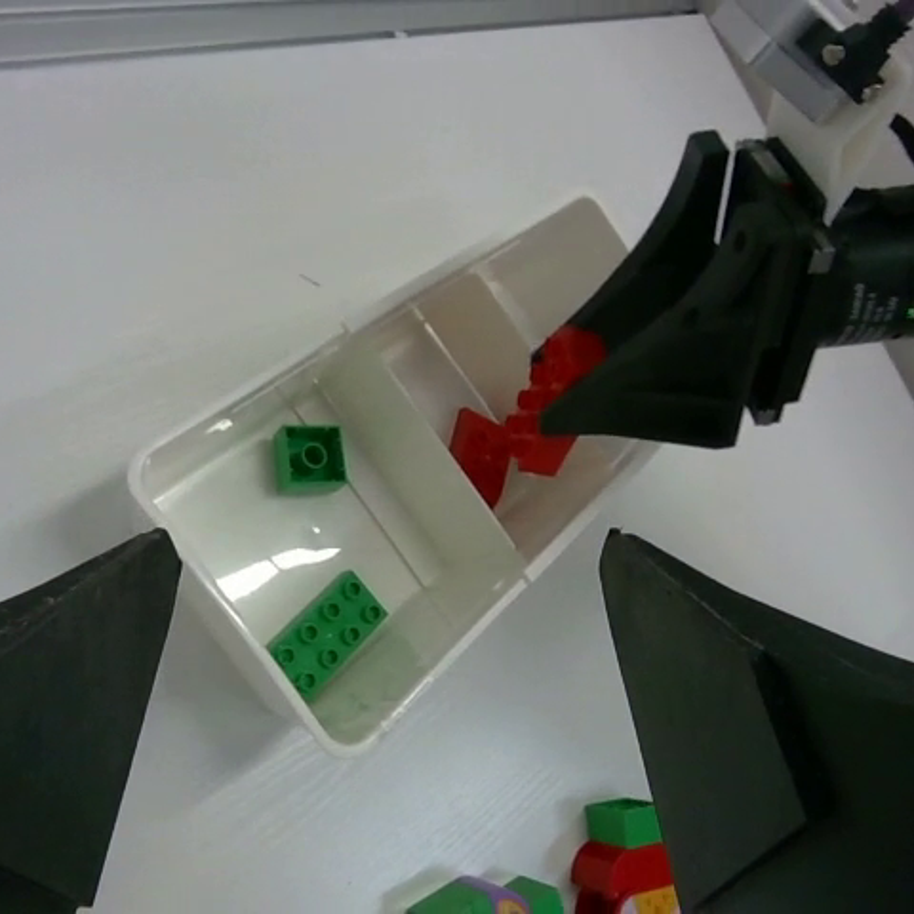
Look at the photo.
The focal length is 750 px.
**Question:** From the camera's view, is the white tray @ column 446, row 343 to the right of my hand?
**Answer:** yes

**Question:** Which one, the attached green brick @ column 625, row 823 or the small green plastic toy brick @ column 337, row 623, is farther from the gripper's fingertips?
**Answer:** the attached green brick

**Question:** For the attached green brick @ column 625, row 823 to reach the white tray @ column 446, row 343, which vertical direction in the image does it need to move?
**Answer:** up

